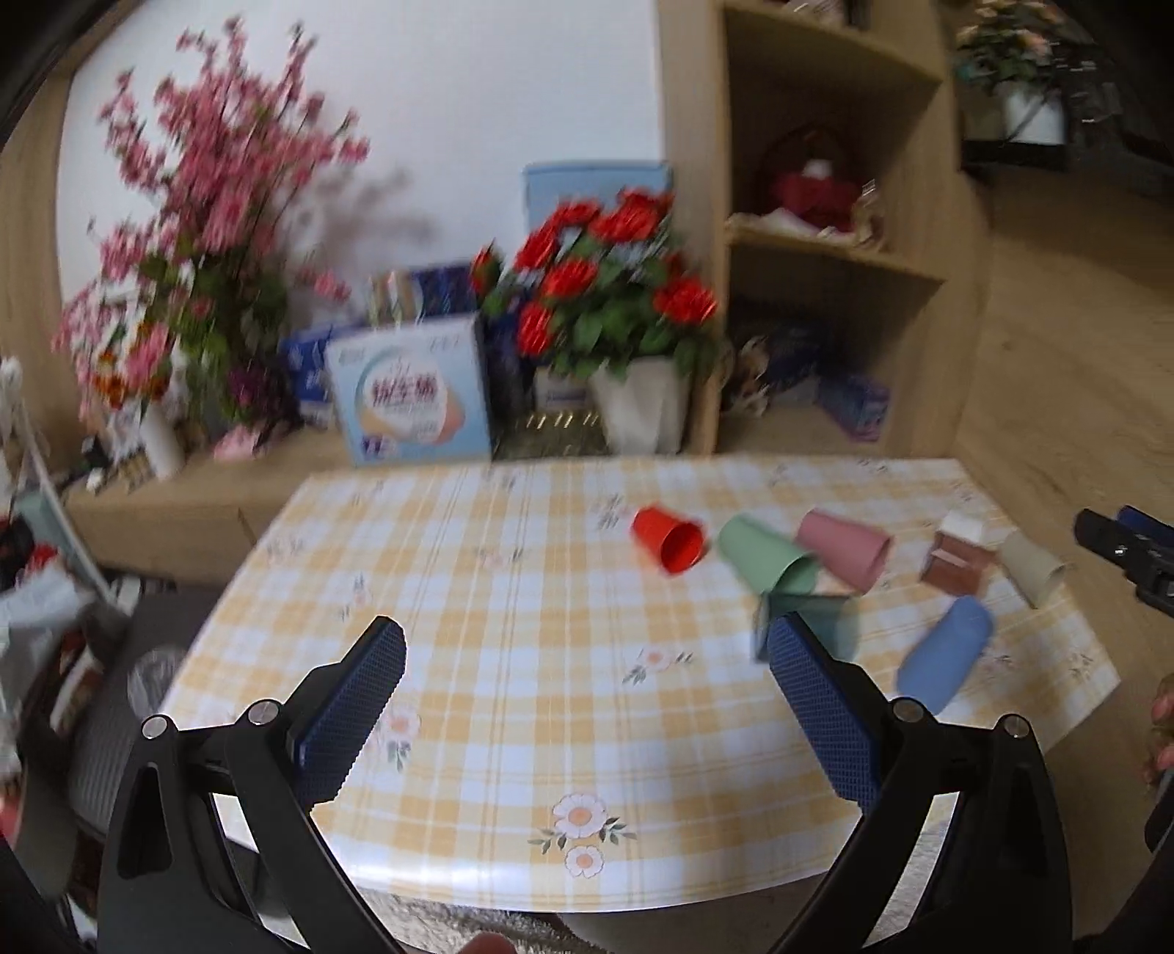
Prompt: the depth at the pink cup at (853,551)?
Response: 42.1 centimeters

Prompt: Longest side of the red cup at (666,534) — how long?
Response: 8.5 centimeters

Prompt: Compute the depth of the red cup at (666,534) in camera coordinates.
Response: 45.9 centimeters

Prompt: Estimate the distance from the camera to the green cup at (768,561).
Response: 41.3 centimeters

